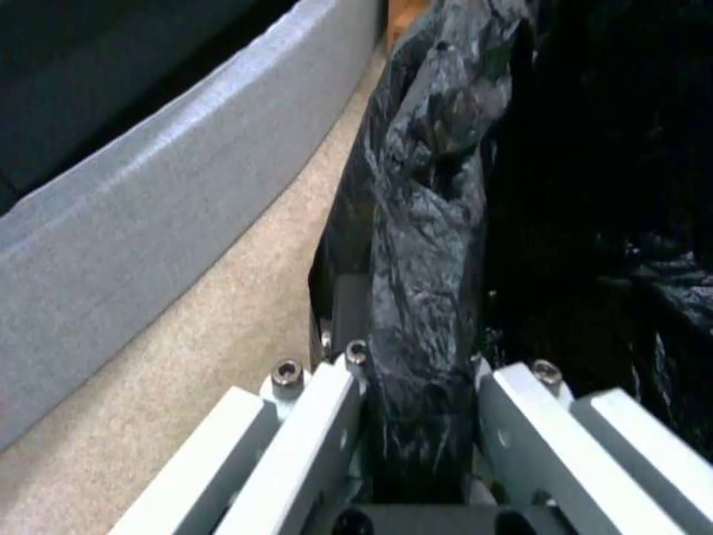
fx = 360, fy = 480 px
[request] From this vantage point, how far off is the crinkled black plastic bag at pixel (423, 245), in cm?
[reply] Close to 9.5 cm.
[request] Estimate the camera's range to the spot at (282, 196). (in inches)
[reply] Close to 24.8 in.
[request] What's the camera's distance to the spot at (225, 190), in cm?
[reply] Roughly 52.0 cm from the viewpoint.
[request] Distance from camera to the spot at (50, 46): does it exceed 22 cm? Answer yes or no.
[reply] Yes.
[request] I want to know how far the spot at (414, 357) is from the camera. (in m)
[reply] The camera is 0.090 m from the spot at (414, 357).
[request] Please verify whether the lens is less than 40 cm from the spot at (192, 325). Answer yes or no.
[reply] No.
